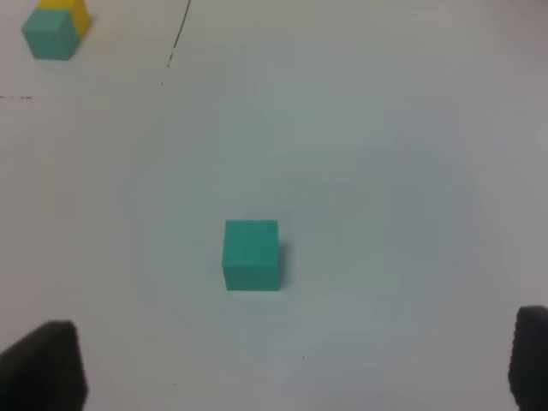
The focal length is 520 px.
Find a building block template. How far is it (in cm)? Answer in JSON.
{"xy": [56, 30], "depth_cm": 54.0}
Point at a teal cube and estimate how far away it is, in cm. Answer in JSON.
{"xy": [251, 254], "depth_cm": 37.8}
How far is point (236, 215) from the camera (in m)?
0.441
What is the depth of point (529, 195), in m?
0.457
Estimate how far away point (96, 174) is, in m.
0.468
